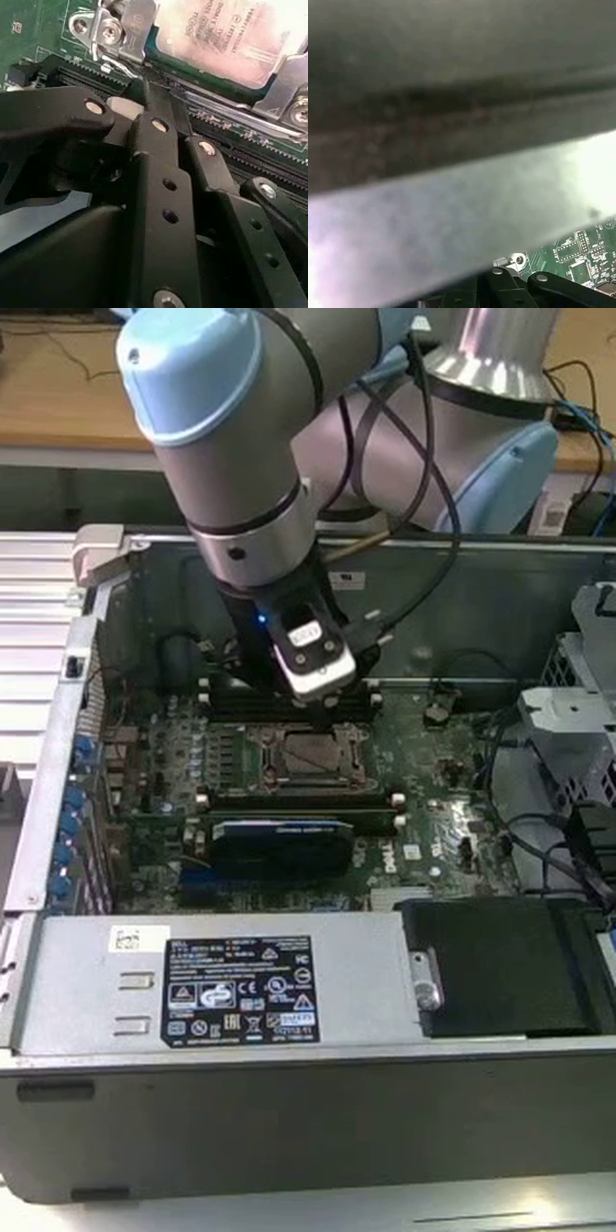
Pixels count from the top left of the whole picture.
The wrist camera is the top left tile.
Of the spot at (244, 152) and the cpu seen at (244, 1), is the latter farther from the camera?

No

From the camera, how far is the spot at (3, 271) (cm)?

6.4

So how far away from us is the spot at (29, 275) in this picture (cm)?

6.6

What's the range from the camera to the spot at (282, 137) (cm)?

15.7

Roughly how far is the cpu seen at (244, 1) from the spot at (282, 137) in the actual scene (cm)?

5.3

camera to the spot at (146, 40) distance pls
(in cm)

14.2

